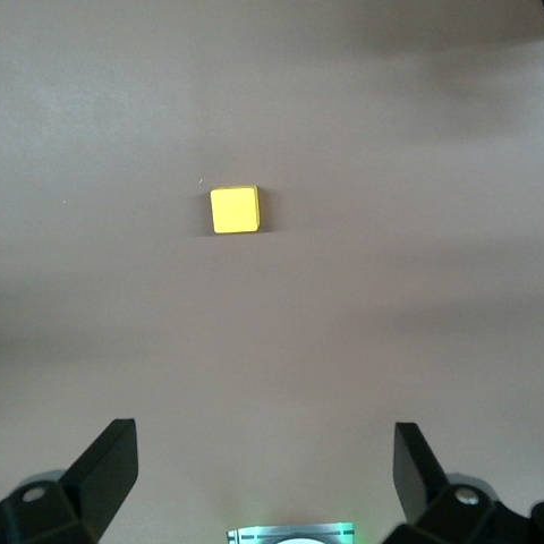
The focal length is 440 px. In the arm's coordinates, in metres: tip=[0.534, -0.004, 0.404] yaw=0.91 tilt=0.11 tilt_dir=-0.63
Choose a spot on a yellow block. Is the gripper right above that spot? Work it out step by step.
Yellow block: pixel (236, 214)
Spot straight below the gripper: (285, 248)
Gap right in the image: about -0.055 m
Gap up in the image: about 0.048 m
Image right, in the arm's axes = (cos(yaw), sin(yaw)) = (cos(0.91), sin(0.91)) = (0.614, 0.790)
Image up, in the arm's axes = (-sin(yaw), cos(yaw)) = (-0.790, 0.614)
Move = gap right * image right + gap up * image up = -0.055 * (0.614, 0.790) + 0.048 * (-0.790, 0.614) = (-0.072, -0.014) m
Goal = tip + move = (0.534, -0.004) + (-0.072, -0.014) = (0.462, -0.018) m
Distance to move = sqrt((-0.072)^2 + (-0.014)^2) = 0.073 m
Lined up (within 0.02 m)? 0.073 >= 0.02, so no
